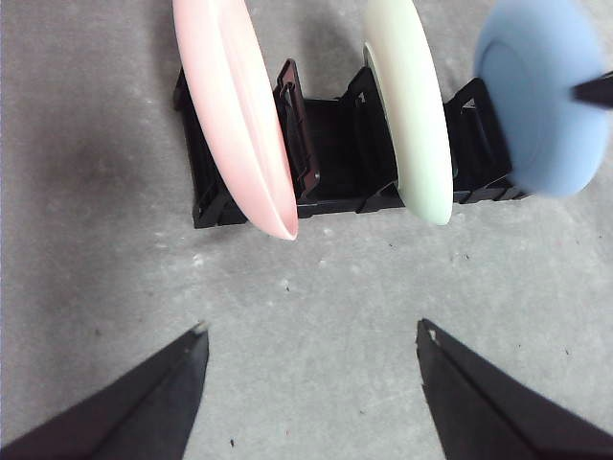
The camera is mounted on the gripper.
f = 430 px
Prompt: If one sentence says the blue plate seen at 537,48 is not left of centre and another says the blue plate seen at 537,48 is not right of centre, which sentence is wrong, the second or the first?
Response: The second.

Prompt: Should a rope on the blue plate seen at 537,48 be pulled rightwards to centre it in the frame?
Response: No.

